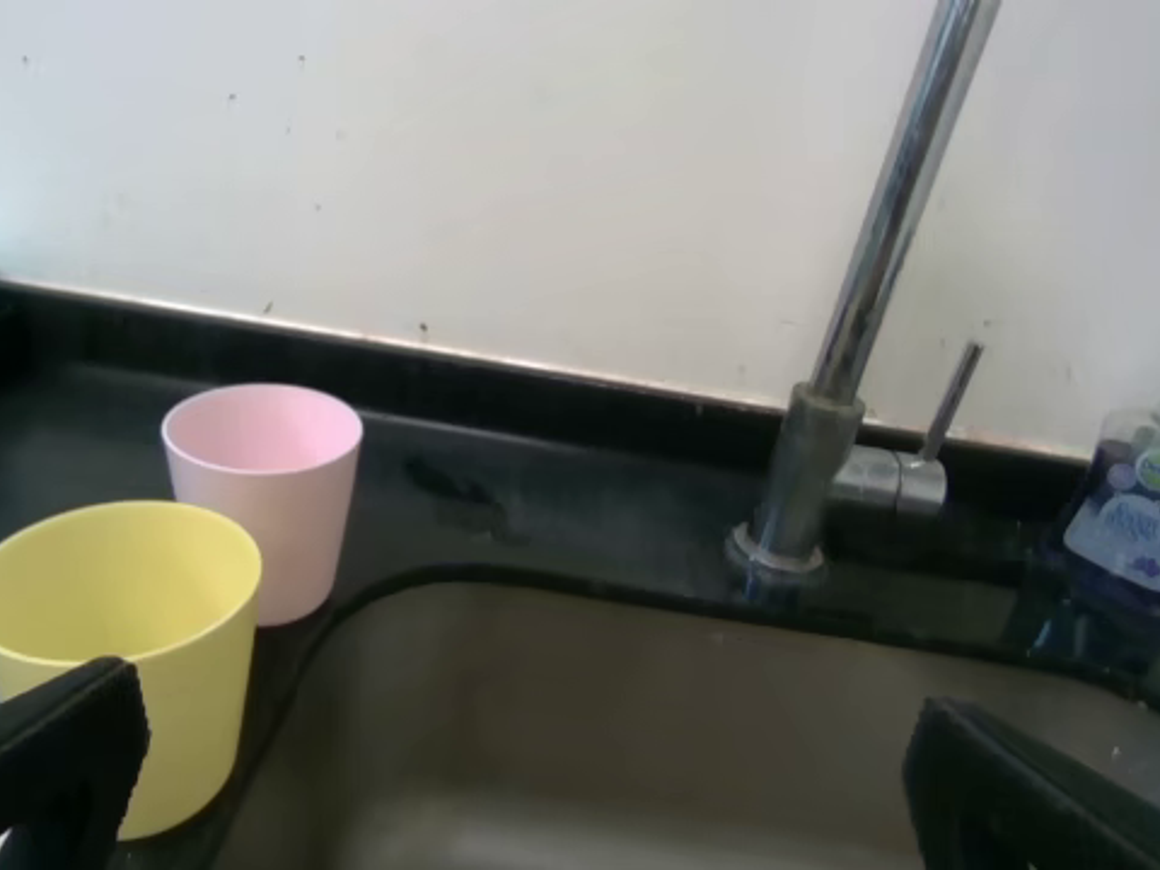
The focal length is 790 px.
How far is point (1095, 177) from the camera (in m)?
0.44
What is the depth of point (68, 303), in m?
0.49
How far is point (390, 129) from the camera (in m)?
0.45
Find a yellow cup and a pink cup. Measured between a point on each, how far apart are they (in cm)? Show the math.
Yellow cup: pixel (124, 581), depth ~ 26.3 cm
Pink cup: pixel (264, 438), depth ~ 34.4 cm
Difference across the image ~ 5.2 cm
Depth difference = 34.4 - 26.3 = 8.1 cm
Total distance = sqrt(difference across the image**2 + depth difference**2) = sqrt(5.2**2 + 8.1**2) = 9.6 cm
